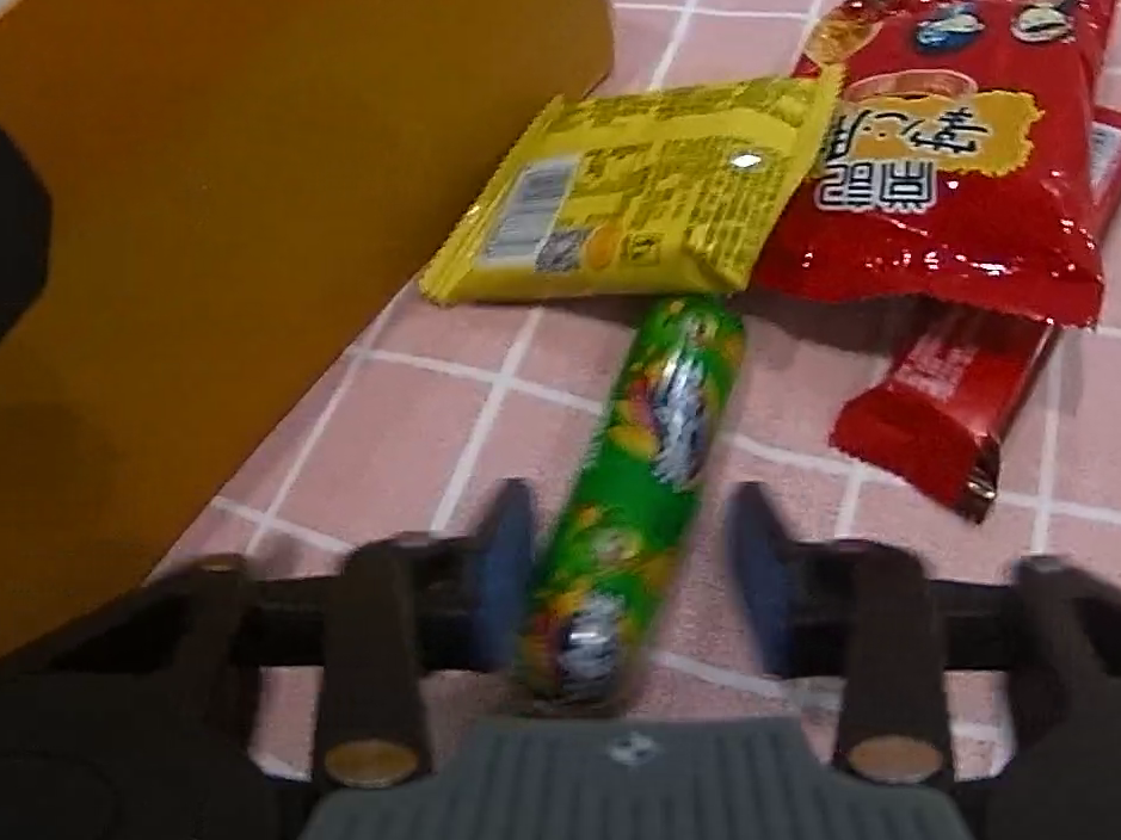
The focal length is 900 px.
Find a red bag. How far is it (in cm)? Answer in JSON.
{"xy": [960, 159], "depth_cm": 17.4}
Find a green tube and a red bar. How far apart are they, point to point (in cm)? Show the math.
Green tube: pixel (638, 481), depth ≈ 15.5 cm
Red bar: pixel (960, 409), depth ≈ 16.2 cm
Difference across the image ≈ 6.2 cm
Depth difference = 16.2 - 15.5 = 0.7 cm
Straight-line distance = sqrt(difference across the image^2 + depth difference^2) = sqrt(6.2^2 + 0.7^2) = 6.2 cm
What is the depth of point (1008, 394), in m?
0.16
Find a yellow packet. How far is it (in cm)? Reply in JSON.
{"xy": [638, 195], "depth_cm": 19.1}
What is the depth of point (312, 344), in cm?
19.6
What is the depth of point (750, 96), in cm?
20.1
